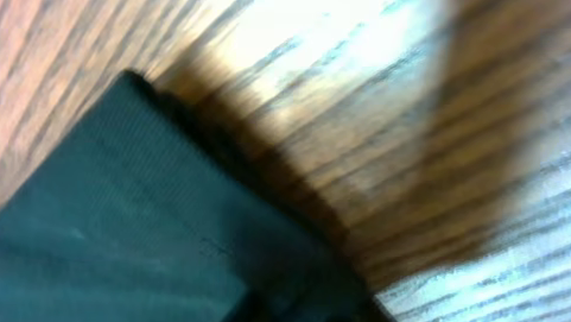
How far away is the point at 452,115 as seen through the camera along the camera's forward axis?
0.234 ft

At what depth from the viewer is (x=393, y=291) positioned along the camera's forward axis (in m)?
0.10

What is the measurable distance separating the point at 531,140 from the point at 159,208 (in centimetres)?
8.2

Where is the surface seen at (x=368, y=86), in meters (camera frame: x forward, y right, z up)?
(0.074, 0.016, 0.015)

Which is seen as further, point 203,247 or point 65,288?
point 65,288

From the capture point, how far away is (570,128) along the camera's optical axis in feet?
0.21

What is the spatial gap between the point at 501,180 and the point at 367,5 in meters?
0.04

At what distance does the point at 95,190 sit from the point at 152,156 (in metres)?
0.02

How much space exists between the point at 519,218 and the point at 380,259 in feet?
0.10

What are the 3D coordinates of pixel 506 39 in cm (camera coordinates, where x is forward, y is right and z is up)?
(6.3, 3.7, 2.0)

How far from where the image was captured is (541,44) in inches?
2.41

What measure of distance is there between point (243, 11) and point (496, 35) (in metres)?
0.05

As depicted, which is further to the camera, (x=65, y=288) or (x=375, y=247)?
(x=65, y=288)

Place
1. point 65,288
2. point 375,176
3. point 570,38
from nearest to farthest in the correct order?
point 570,38 → point 375,176 → point 65,288

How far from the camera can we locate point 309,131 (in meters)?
0.08

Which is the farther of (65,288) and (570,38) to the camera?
(65,288)

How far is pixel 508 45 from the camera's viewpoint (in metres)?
0.06

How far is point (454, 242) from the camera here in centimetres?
8.3

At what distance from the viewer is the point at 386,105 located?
0.245ft

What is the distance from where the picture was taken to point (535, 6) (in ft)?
0.20

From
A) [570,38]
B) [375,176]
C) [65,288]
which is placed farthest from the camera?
[65,288]

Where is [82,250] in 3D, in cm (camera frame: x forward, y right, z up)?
(11.5, -5.9, -2.6)
